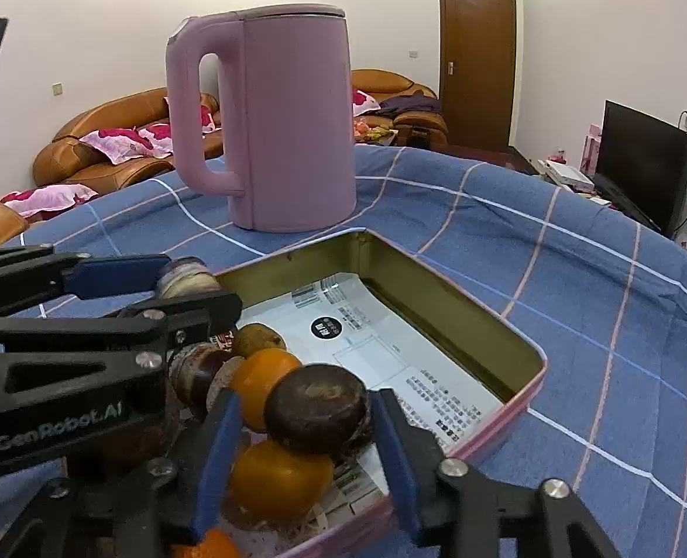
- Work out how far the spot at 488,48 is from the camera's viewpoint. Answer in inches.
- 127.5 inches
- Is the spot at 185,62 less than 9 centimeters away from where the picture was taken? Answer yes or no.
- No
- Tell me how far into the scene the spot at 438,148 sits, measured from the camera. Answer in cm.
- 302.3 centimeters
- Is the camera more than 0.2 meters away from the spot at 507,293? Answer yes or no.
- Yes
